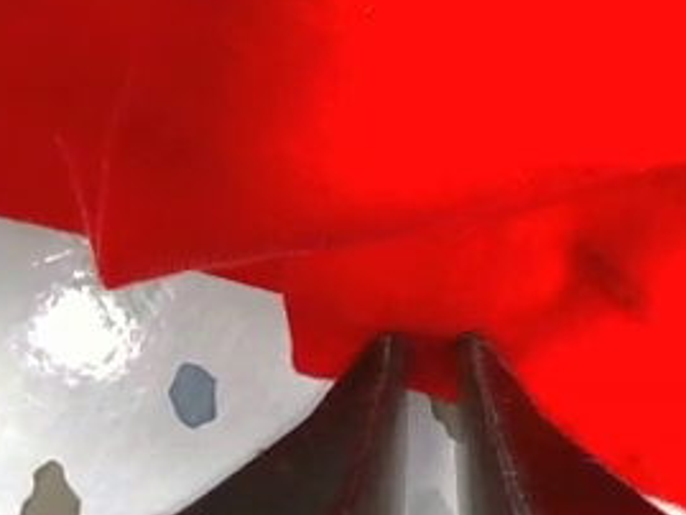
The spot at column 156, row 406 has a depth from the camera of 159 mm.
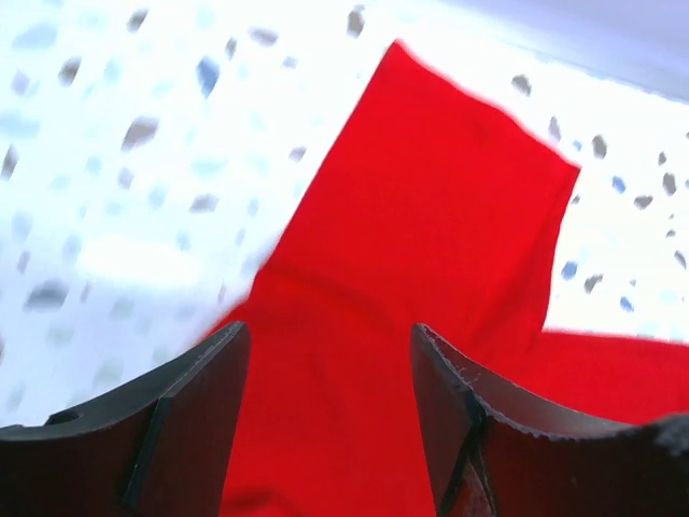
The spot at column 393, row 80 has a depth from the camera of 277 mm.
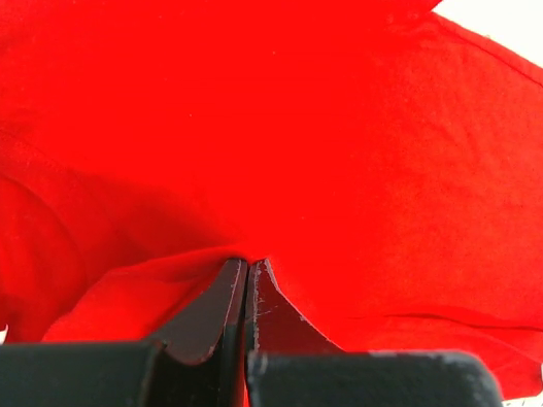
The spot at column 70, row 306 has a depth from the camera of 221 mm.
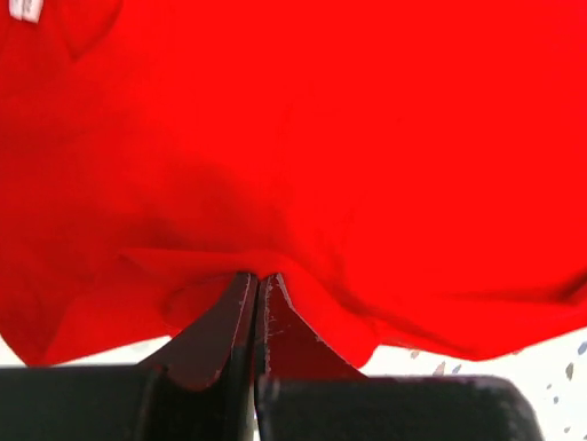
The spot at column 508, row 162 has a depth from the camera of 361 mm.
